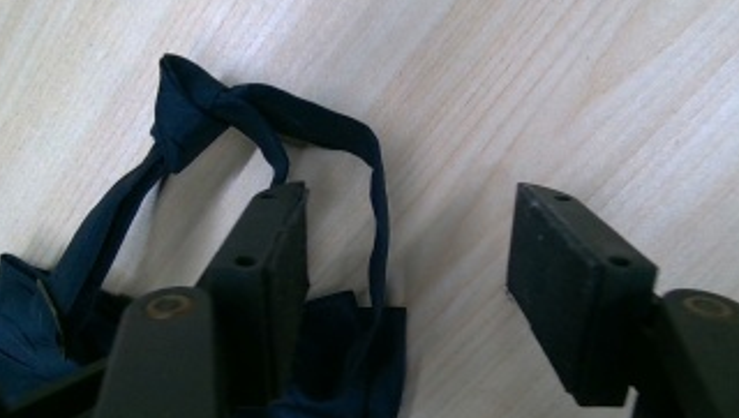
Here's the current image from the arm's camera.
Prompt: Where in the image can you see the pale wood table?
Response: (603, 75)

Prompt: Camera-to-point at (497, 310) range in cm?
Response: I'd estimate 12.7 cm.

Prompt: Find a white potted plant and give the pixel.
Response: I can't spot any white potted plant.

